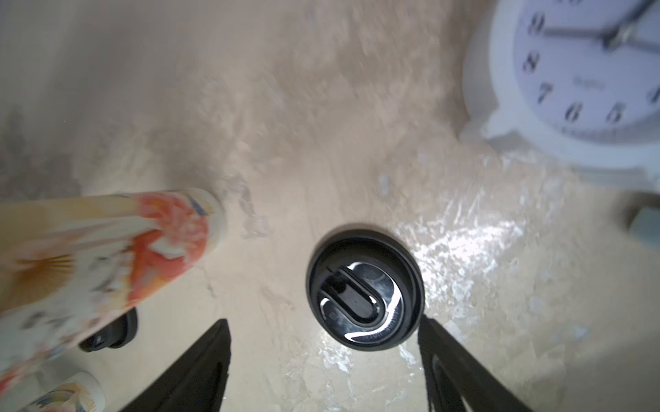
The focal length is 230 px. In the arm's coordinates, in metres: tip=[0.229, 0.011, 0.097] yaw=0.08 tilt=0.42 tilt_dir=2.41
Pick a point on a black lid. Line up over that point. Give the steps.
Black lid: pixel (365, 286)
Going straight down, the gripper lands at: (357, 266)
Offset right in the picture ≈ 0.006 m
Offset up in the picture ≈ -0.014 m
Picture right, in the arm's axes = (cos(yaw), sin(yaw)) = (cos(0.08), sin(0.08)) = (0.997, 0.080)
Picture up, in the arm's axes = (-sin(yaw), cos(yaw)) = (-0.080, 0.997)
Move = offset right × picture right + offset up × picture up = 0.006 × (0.997, 0.080) + (-0.014) × (-0.080, 0.997) = (0.007, -0.013) m
New position = tip + move = (0.229, 0.011) + (0.007, -0.013) = (0.236, -0.002) m
Distance to move = √(0.007² + (-0.013)²) = 0.015 m
Already lined up (within 0.02 m)? 0.015 < 0.02, so yes
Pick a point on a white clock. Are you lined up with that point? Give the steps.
White clock: pixel (562, 66)
Going straight down, the gripper lands at: (357, 266)
Offset right in the picture ≈ 0.094 m
Offset up in the picture ≈ 0.108 m
Picture right, in the arm's axes = (cos(yaw), sin(yaw)) = (cos(0.08), sin(0.08)) = (0.997, 0.080)
Picture up, in the arm's axes = (-sin(yaw), cos(yaw)) = (-0.080, 0.997)
Move = offset right × picture right + offset up × picture up = 0.094 × (0.997, 0.080) + 0.108 × (-0.080, 0.997) = (0.085, 0.115) m
New position = tip + move = (0.229, 0.011) + (0.085, 0.115) = (0.314, 0.126) m
Distance to move = √(0.085² + 0.115²) = 0.143 m
Lined up (within 0.02 m)? 0.143 ≥ 0.02, so no
